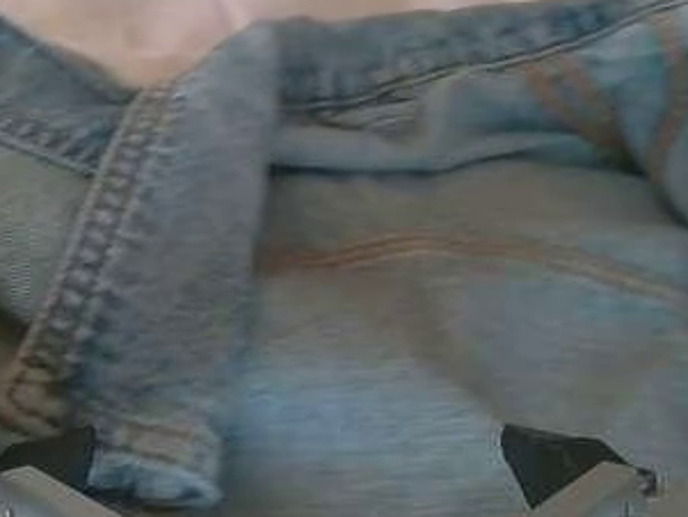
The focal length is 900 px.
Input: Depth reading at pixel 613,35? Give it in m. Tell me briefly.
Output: 0.413 m.
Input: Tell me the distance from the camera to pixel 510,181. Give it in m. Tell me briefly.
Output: It's about 0.398 m away.
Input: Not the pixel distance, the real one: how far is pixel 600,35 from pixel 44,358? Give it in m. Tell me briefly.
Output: Approximately 0.295 m.
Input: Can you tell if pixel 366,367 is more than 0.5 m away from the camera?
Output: Nope.
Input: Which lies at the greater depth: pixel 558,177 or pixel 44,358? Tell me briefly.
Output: Pixel 558,177 lies farther out.
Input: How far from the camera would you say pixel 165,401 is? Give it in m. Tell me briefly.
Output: About 0.234 m.
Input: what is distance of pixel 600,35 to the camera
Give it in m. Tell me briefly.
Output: 0.413 m from the camera.
